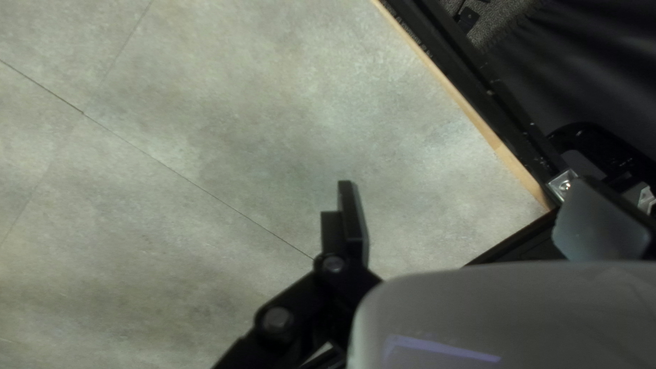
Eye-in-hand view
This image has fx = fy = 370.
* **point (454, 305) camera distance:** 0.07 m
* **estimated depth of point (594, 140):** 0.31 m
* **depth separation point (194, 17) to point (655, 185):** 0.05 m
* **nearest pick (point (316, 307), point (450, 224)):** point (316, 307)
